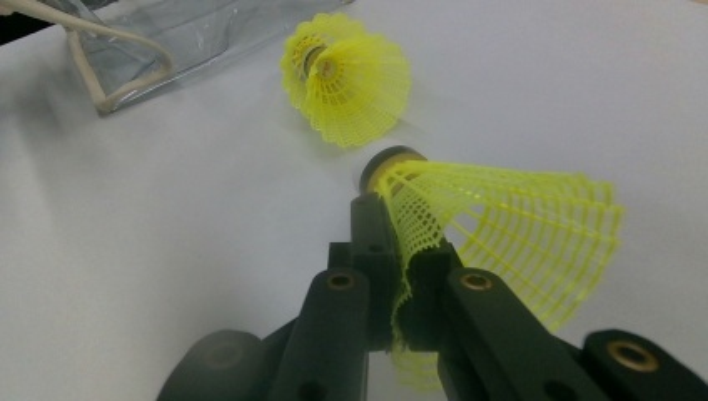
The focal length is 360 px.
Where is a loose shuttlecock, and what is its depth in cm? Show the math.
Position in the image: (351, 76)
Edges: (297, 28), (393, 124)
Size in the image = sqrt((393 - 297)**2 + (124 - 28)**2) = 136 px
True size ~ 8.2 cm
Depth = focal length * true size / size in the image = 360 * 8.2 / 136 = 21.7 cm
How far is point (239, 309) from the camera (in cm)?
16.9
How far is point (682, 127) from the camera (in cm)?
19.2
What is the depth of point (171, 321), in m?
0.17
